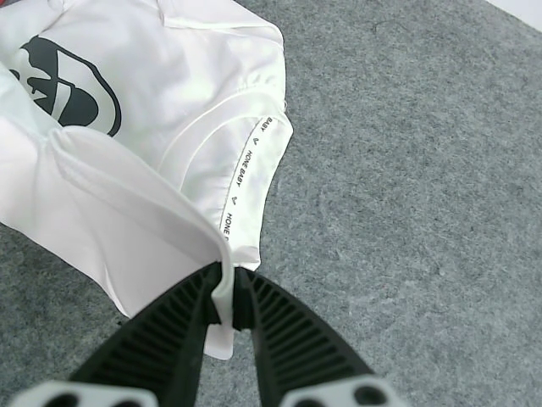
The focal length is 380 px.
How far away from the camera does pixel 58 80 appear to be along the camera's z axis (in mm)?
232

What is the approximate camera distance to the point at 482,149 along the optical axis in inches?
11.81

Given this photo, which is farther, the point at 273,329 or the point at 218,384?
the point at 218,384

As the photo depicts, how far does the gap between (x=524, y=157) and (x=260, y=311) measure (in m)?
0.293

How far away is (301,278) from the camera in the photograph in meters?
0.249

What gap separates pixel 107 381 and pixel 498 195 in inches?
11.78

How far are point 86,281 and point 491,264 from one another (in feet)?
0.883

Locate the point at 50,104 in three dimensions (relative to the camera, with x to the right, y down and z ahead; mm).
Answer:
(-126, -56, 227)

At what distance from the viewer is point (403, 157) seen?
28.9 cm

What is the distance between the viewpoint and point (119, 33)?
9.66 inches

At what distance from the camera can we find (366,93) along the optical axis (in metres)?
0.300

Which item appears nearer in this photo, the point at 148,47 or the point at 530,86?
the point at 148,47

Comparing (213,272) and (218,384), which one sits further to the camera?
(218,384)

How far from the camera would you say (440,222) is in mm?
277

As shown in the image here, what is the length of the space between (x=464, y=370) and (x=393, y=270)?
7.6 cm

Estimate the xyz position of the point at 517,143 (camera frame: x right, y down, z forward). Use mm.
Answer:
(199, -45, 306)

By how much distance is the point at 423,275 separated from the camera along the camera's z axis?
26.3 centimetres

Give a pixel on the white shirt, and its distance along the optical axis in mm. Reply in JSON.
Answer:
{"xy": [145, 127], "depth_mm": 230}
